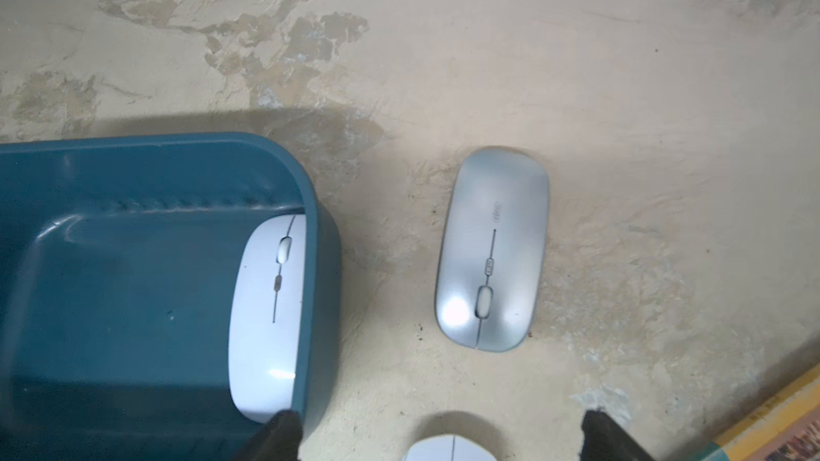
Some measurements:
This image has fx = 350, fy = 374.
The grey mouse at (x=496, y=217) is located 12cm from the end effector's fingertips.
